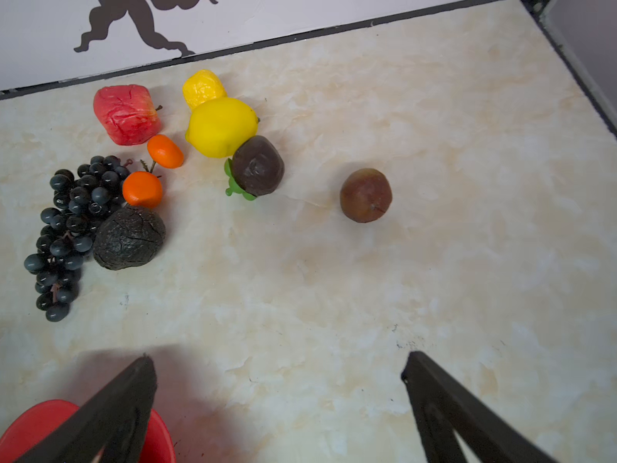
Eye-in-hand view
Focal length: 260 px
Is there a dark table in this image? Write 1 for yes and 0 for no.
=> 0
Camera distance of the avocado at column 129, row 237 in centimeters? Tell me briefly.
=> Roughly 23.9 centimetres from the viewpoint.
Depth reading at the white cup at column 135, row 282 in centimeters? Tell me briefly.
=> I can't see the white cup here.
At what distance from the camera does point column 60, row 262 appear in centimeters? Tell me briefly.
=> Maybe 26.5 centimetres.
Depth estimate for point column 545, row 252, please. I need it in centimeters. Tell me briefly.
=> 27.6 centimetres, roughly.
